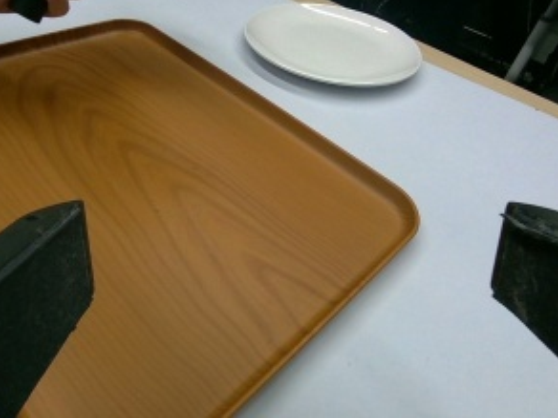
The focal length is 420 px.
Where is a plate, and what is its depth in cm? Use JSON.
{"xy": [325, 41], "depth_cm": 49.3}
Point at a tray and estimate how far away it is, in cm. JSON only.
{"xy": [245, 224], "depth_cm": 27.4}
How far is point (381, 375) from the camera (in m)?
0.215
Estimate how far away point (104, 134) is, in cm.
32.3
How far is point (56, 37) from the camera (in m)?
0.413
